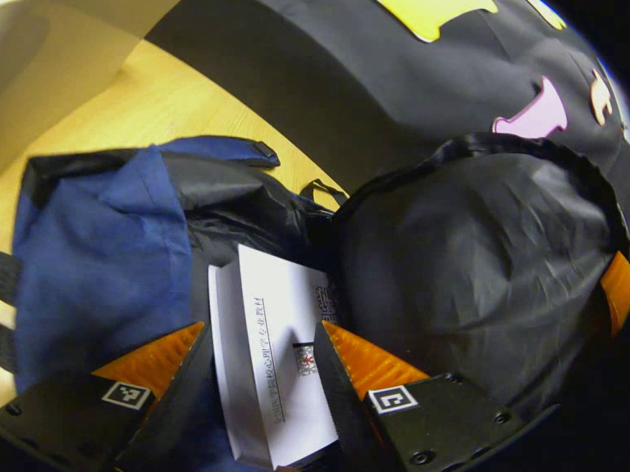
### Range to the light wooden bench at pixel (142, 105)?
187 mm

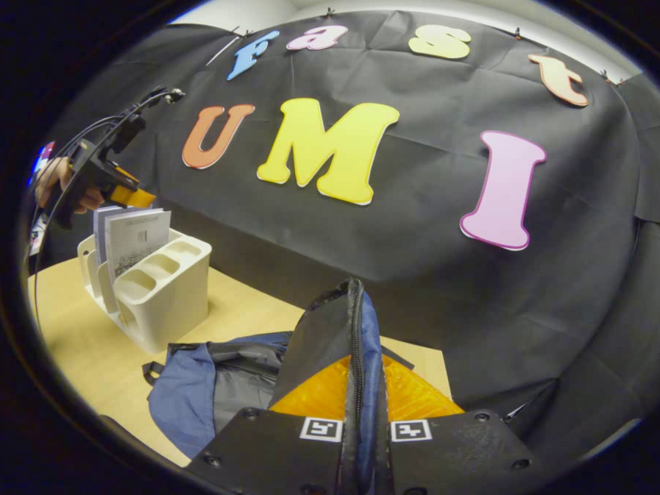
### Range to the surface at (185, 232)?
794 mm

